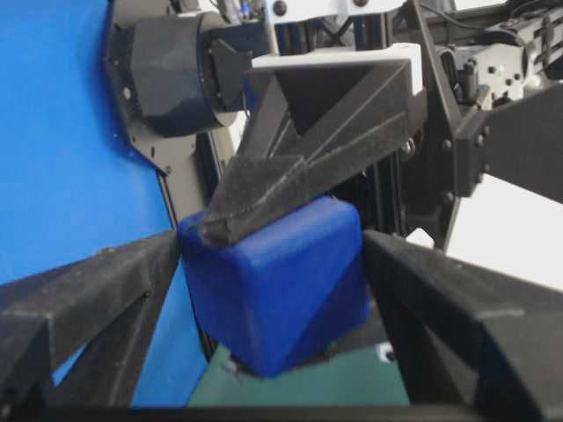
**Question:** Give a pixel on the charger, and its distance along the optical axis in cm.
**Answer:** Not visible.

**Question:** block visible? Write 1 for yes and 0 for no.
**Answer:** 1

